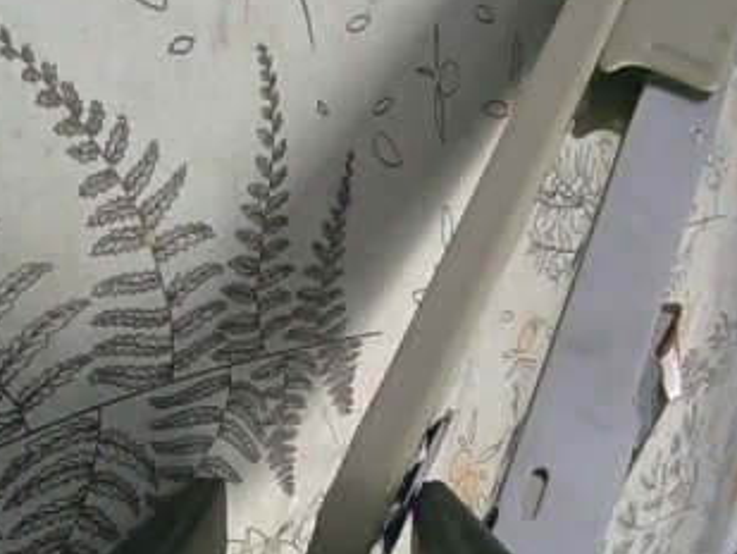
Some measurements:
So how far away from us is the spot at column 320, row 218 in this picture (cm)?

15.5

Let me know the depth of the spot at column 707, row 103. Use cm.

17.5

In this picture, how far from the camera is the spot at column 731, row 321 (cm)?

39.3

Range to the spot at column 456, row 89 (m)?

0.179

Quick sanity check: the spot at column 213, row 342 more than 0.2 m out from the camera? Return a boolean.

false

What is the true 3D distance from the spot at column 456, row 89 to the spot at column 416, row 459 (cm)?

7.2

